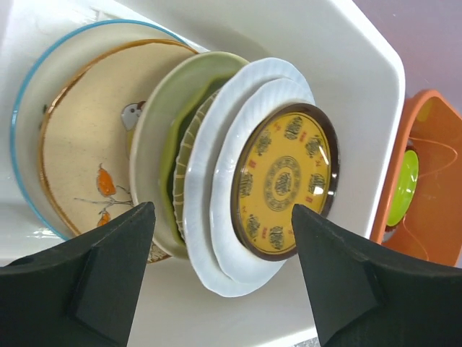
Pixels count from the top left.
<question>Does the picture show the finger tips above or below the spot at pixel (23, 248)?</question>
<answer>Above</answer>
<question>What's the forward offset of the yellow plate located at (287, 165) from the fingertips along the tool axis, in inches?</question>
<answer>3.9 inches</answer>
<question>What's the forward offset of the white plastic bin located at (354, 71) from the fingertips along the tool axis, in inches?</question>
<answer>6.7 inches</answer>
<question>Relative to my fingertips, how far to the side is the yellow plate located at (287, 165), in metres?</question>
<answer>Right 0.060 metres</answer>
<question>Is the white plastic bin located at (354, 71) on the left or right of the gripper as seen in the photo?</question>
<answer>Right</answer>
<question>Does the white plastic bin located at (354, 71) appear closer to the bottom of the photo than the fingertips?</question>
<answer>No</answer>
